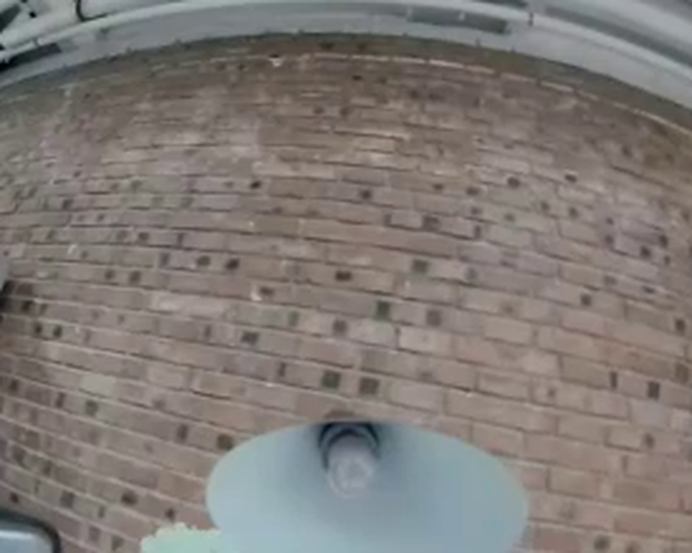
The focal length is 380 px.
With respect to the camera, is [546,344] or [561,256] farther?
[561,256]

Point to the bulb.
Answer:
(349,460)

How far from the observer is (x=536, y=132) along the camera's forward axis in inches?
43.63

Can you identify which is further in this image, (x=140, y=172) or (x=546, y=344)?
(x=140, y=172)

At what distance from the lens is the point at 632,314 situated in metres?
0.848

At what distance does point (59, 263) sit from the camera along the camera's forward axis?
94.9cm

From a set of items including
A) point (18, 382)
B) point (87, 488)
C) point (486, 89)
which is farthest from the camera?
point (486, 89)

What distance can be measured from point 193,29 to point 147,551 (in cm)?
181.1

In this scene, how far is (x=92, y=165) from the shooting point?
1118 mm

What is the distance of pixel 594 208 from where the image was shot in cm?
98.6

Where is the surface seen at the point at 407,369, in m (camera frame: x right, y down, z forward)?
(0.133, 0.192, 0.789)

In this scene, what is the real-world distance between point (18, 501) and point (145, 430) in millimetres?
437

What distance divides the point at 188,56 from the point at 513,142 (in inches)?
46.01

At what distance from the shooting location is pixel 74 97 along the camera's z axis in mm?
1327

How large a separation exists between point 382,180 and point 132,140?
816 millimetres

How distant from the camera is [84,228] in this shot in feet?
3.276

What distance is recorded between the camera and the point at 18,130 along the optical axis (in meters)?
1.291

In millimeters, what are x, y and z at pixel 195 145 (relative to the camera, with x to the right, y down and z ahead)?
(-436, -412, 1111)
